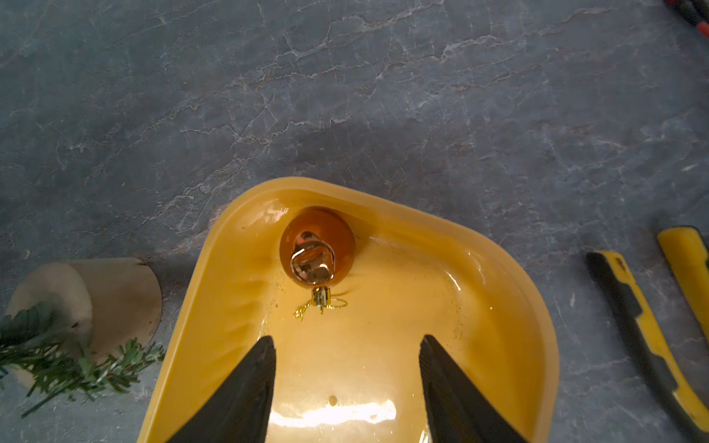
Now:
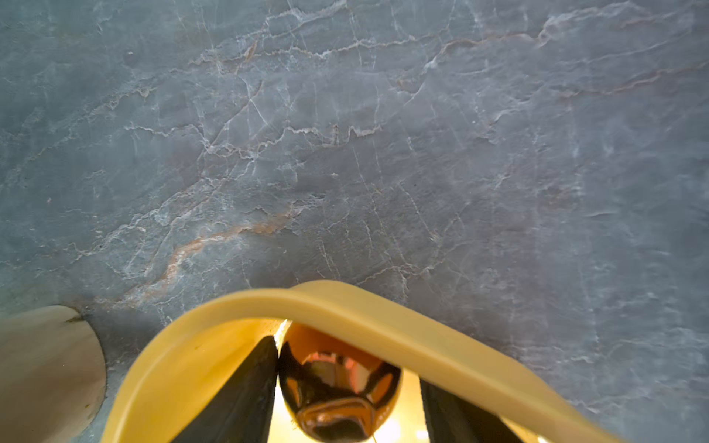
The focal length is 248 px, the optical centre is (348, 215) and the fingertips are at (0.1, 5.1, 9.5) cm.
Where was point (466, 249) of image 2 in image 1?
[407, 187]
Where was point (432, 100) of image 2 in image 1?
[381, 98]
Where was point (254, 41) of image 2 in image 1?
[268, 70]
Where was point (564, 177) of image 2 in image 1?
[463, 137]
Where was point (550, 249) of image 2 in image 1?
[458, 182]
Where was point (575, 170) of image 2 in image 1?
[469, 132]
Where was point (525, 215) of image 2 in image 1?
[441, 162]
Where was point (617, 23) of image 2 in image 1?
[485, 47]
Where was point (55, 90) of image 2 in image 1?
[131, 110]
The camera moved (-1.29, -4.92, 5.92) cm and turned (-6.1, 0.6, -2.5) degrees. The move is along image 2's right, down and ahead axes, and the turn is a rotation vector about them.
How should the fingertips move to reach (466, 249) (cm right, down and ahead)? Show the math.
Same point in image 1: (407, 187)
Lens distortion: small
Without the rotation = (407, 187) rotated by (6.1, -0.6, 2.5) degrees = (407, 163)
Shift in y = 163 - 249 = -86 px
Pixels from centre = 163 - 215 = -52 px
Depth = (focal length · move down - pixels from centre · move ahead) / shift = (248 · (-4.92) - (-52) · 5.92) / (-86) = (-1220.16 - (-307.84)) / (-86) = -912.32 / (-86) = 10.6 cm
Right of the camera = (x - centre x) · depth / focal length = (466 - 348) · 10.6 / 248 = 5.0 cm
Down from the camera = (y - centre y) · depth / focal length = (249 - 215) · 10.6 / 248 = 1.5 cm
From the fingertips = (right, down, depth) - fingertips = (5.0, 1.5, 10.6) - (0.1, 5.1, 9.5) = (4.9, -3.6, 1.1) cm
Between the fingers? no
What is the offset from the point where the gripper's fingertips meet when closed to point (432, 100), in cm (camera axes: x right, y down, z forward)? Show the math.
Same point in image 1: (381, 98)
Lens distortion: small
Without the rotation = (381, 98) rotated by (6.1, -0.6, 2.5) degrees = (386, 66)
Shift in x = 386 - 432 = -46 px
Pixels from centre = 386 - 348 = 38 px
Depth = (focal length · move right - pixels from centre · move ahead) / shift = (248 · (-1.29) - 38 · 5.92) / (-46) = (-319.92 - 224.96) / (-46) = -544.88 / (-46) = 11.8 cm
Right of the camera ≈ 4.0 cm
Down from the camera ≈ -5.1 cm
From the fingertips = (right, down, depth) - fingertips = (4.0, -5.1, 11.8) - (0.1, 5.1, 9.5) = (3.9, -10.2, 2.3) cm
Between the fingers? no
